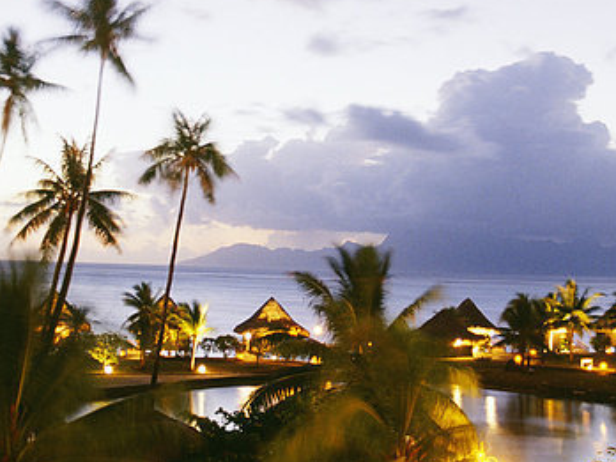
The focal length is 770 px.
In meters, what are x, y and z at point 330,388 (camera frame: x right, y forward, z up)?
(0.41, 14.20, -2.90)

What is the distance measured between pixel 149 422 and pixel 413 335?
451 centimetres

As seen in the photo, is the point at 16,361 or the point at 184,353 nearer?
the point at 16,361

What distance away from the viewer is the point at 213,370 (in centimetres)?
3766

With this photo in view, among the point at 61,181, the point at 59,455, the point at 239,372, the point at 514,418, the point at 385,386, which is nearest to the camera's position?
the point at 59,455

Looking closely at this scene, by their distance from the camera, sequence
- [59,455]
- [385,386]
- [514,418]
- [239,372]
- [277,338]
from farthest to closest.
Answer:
[239,372], [514,418], [277,338], [385,386], [59,455]

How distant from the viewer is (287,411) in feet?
44.9

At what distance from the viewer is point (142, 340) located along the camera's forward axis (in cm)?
3821

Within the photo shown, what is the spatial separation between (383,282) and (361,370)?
10.6 ft

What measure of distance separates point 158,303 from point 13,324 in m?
29.1

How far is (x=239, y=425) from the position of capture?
13.7m

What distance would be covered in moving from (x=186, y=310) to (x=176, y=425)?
26.2m

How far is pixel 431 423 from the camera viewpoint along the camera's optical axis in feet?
41.1

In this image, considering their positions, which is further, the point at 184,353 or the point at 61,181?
the point at 184,353

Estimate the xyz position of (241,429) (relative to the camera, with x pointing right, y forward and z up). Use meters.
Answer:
(-1.15, 13.49, -3.44)

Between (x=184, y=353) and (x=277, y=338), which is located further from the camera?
(x=184, y=353)

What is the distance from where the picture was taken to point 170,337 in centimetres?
4003

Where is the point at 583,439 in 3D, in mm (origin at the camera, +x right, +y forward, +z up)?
(9916, 27576, -7514)

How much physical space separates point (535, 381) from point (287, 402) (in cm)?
2750

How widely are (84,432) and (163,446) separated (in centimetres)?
232

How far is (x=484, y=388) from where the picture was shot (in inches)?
1543

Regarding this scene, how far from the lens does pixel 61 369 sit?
35.1ft

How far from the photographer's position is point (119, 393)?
18735 mm
